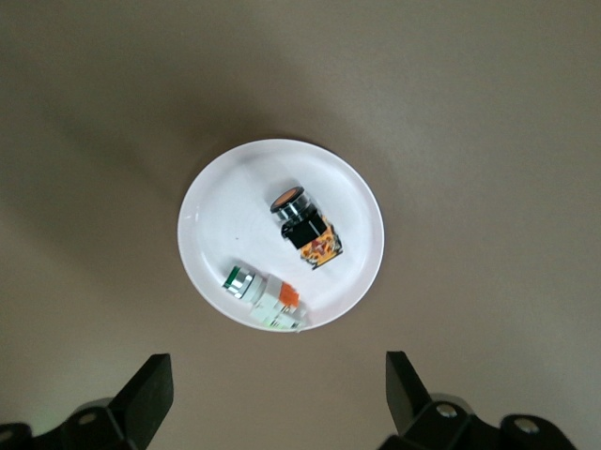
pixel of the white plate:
column 216, row 225
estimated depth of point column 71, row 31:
29 centimetres.
